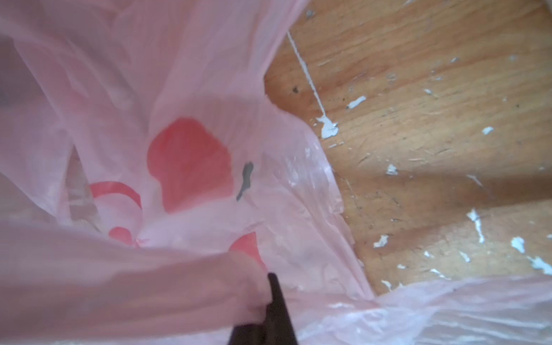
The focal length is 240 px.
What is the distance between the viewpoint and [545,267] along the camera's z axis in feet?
0.480

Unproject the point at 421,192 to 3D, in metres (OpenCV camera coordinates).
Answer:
(0.083, 0.010, 0.144)

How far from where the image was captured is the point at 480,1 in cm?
11.3

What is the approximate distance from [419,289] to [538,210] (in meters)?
0.074

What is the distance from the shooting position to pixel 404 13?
0.118m

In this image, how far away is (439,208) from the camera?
5.72 inches

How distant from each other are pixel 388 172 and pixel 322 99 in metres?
0.055

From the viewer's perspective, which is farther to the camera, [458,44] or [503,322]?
[503,322]

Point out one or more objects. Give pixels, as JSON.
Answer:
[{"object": "peach prints", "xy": [190, 162]}]

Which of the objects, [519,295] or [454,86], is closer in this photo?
[454,86]

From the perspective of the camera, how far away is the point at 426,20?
0.387 ft

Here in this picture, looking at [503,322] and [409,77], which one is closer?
[409,77]

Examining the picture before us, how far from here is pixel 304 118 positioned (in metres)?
0.141

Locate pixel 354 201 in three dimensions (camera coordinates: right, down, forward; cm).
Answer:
(4.8, 1.6, 15.1)

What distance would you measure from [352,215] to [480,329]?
3.94 inches

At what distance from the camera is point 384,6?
4.67 inches

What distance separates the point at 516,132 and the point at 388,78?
0.068 metres

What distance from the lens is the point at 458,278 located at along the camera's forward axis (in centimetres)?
15.6
